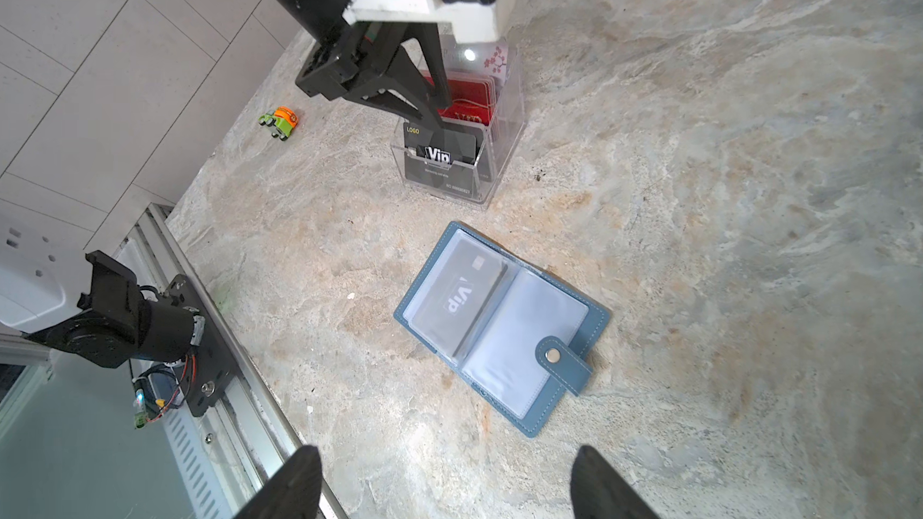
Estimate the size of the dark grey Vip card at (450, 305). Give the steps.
Real span ≈ 9.0 cm
Opposite edges: (429, 342), (485, 249)
Span in the image = √((485 − 429)² + (342 − 249)²) = 109 px
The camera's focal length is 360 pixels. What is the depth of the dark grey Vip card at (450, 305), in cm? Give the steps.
Depth = focal length × real span / span in the image = 360 × 9.0 / 109 = 29.7 cm
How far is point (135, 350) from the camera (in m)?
0.39
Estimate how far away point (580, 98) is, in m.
0.34
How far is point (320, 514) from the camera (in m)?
0.32
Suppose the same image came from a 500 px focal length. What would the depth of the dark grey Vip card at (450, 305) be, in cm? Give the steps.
Depth = focal length × real span / span in the image = 500 × 9.0 / 109 = 41.3 cm
